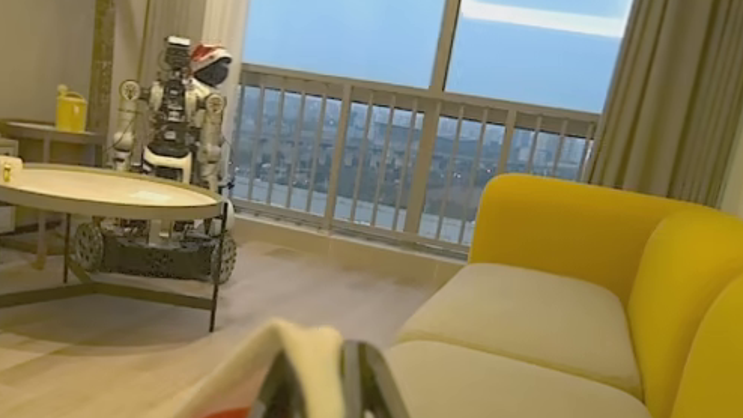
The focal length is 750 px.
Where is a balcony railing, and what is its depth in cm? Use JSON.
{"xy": [367, 157], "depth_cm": 337.1}
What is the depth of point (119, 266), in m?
2.621
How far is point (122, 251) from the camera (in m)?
2.644
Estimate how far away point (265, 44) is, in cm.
344.2
